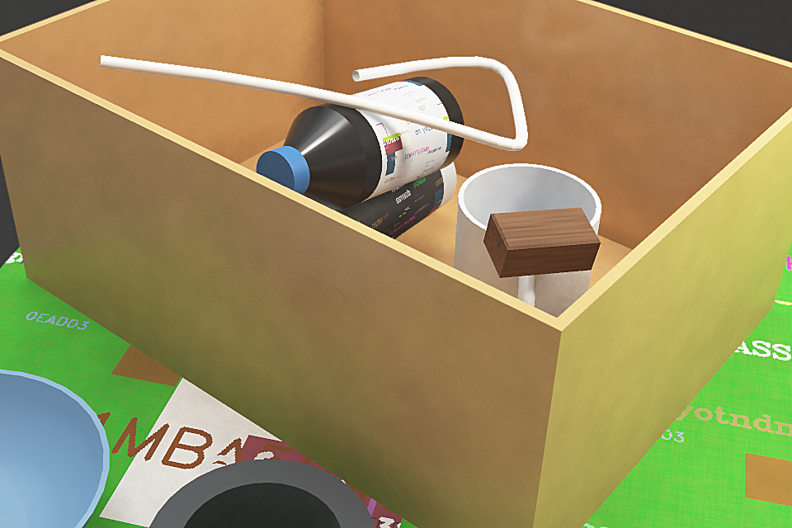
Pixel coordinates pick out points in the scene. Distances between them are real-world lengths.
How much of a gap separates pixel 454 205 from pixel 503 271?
0.719ft

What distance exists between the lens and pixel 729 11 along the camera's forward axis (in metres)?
2.650

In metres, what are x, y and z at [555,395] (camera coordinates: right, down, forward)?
(0.068, 0.056, 0.479)

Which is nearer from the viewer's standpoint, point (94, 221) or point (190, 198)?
point (190, 198)

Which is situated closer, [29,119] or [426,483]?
[426,483]

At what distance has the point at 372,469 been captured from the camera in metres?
0.590

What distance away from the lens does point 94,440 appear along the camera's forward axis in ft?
1.899

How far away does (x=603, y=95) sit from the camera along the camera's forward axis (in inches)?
29.43

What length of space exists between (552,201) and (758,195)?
0.154 m

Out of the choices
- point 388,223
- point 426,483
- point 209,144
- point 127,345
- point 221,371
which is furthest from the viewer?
point 209,144

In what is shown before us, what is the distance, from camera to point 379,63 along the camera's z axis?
2.843ft

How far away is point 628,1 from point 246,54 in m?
2.031

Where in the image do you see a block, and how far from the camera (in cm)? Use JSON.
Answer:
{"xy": [540, 242], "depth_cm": 61.4}

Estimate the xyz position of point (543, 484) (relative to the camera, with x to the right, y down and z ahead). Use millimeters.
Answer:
(67, 101, 513)

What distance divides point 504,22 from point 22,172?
0.334 meters

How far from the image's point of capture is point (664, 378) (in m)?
0.604

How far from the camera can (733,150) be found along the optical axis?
70.4cm

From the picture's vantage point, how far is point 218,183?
1.840ft
